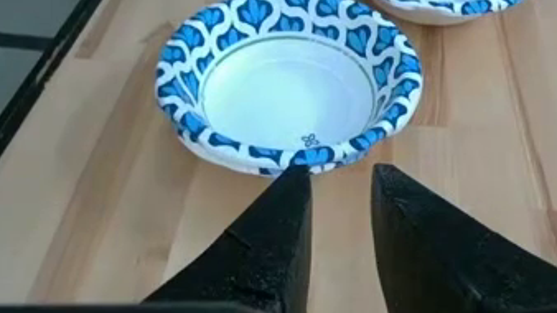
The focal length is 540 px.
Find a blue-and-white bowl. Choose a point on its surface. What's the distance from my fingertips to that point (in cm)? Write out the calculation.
Where the fingertips would meet: at (349, 197), depth ≈ 10.9 cm
Blue-and-white bowl: at (290, 79), depth ≈ 43.0 cm
Forward = object depth − fingertip depth = 43.0 − 10.9 = 32.1 cm
Right of the fingertips ≈ -1.6 cm
Down from the fingertips ≈ -3.9 cm
Straight-line distance = √(forward² + right² + down²) = √(32.1² + (-1.6)² + (-3.9)²) = 32.4 cm
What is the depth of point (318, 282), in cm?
31.7
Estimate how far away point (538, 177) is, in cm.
36.9
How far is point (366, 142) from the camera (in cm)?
33.3
